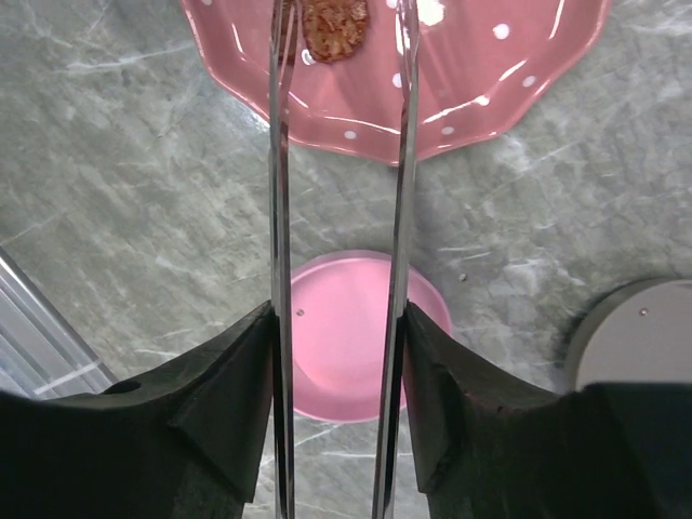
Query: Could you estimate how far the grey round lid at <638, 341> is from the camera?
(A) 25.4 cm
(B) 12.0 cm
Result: (A) 25.4 cm
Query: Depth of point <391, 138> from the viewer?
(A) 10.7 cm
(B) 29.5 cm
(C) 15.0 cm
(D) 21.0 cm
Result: (D) 21.0 cm
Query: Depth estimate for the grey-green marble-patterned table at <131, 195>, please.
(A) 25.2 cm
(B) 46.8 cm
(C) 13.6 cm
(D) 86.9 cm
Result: (A) 25.2 cm
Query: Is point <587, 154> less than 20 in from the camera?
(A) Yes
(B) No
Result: (A) Yes
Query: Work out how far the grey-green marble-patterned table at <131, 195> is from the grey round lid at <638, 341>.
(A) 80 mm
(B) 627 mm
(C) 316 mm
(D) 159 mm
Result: (C) 316 mm
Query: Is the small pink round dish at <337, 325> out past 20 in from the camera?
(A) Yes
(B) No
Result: (B) No
